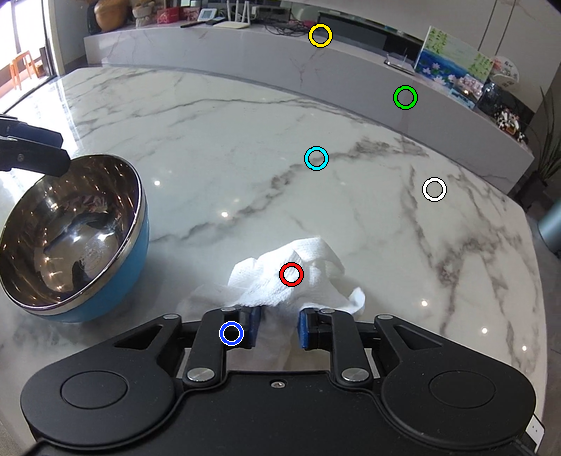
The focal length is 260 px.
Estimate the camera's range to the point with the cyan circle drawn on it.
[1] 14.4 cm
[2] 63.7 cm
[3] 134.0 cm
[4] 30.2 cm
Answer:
[4] 30.2 cm
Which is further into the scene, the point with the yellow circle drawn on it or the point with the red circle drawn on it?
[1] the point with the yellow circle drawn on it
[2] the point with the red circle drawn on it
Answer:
[1] the point with the yellow circle drawn on it
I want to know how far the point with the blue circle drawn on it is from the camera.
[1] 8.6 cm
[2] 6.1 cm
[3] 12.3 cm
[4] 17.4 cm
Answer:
[1] 8.6 cm
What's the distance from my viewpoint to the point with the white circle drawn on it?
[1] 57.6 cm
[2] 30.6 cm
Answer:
[2] 30.6 cm
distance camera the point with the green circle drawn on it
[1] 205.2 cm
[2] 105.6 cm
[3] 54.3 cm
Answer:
[2] 105.6 cm
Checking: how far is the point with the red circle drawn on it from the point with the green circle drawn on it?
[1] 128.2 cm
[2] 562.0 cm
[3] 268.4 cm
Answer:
[1] 128.2 cm
